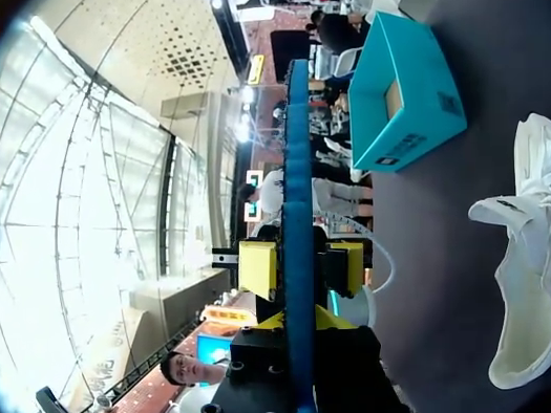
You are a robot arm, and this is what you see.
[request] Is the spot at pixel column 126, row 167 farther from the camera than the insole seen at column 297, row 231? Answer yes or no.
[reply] yes
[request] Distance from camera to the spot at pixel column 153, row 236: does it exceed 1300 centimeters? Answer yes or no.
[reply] no
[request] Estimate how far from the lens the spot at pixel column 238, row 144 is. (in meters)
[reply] 6.683
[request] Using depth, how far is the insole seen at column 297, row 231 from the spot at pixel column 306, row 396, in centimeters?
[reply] 6.2
